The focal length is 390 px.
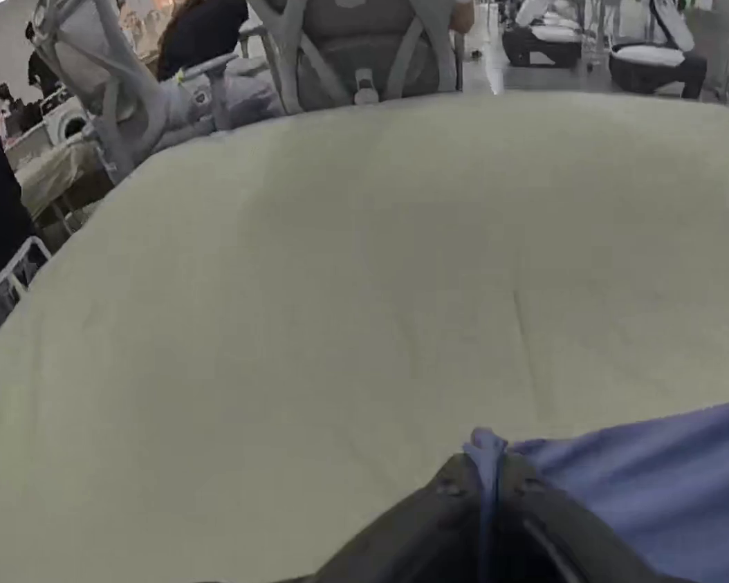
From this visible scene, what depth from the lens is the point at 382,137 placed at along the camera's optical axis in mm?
625

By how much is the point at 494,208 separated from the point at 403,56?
0.61m

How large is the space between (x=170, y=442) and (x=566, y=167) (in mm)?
515

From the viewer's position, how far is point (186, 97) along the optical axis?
1.21 metres

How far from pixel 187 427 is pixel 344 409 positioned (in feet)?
0.43

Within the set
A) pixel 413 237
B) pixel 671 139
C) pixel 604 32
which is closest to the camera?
pixel 413 237

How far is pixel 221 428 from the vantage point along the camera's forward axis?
0.900 feet

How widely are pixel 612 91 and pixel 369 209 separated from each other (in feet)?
8.79

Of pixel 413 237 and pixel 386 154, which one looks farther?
pixel 386 154

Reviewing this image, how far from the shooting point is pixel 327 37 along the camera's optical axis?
77.9 centimetres

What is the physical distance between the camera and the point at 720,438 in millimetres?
139

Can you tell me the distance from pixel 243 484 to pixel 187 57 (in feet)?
5.02

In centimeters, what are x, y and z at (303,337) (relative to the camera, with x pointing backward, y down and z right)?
(-32.0, 3.6, -5.0)

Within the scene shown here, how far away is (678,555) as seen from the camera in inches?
4.41

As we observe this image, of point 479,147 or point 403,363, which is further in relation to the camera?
point 479,147

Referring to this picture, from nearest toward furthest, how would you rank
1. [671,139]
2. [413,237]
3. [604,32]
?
[413,237]
[671,139]
[604,32]

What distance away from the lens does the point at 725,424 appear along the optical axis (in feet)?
0.46

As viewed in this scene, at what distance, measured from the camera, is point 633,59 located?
187.2cm

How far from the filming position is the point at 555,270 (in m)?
0.30

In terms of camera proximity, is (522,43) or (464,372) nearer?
(464,372)

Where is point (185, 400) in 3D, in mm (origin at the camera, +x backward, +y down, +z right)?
(-303, 86, -151)

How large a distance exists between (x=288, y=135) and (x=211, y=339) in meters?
0.53

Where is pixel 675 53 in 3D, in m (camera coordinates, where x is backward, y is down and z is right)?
(-1.729, -1.674, 1.951)
